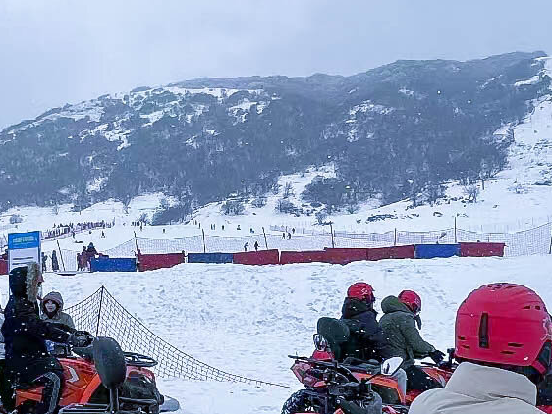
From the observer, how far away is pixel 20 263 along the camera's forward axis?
12.2m

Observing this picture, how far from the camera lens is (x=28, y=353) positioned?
20.0 ft

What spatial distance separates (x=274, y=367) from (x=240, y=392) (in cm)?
329

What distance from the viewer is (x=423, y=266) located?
21891mm

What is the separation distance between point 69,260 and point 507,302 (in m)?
42.1

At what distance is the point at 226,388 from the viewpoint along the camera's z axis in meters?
9.75

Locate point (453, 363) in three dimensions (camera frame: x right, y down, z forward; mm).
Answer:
(1719, 1566, 7097)

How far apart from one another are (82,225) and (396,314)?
71.1m

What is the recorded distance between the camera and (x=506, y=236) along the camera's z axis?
37.1 metres

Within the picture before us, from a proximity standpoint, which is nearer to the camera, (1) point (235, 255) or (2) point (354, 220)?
(1) point (235, 255)

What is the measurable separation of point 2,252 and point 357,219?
44.7 m

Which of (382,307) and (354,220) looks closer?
(382,307)

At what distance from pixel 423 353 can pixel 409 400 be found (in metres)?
0.69

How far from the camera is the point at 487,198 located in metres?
79.3

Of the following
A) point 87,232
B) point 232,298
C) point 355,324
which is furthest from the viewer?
point 87,232

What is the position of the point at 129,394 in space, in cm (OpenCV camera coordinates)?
(-131, 169, 599)

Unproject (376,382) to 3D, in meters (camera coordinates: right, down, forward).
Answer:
(0.86, 1.53, 6.13)

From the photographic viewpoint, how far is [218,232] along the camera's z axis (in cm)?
6779

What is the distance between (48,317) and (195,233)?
54.8 meters

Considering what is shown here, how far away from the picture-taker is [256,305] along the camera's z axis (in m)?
19.0

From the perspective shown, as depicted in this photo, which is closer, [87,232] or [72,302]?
[72,302]

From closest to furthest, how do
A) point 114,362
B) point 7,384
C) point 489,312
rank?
point 489,312
point 114,362
point 7,384

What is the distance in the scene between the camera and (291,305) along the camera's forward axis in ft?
62.0
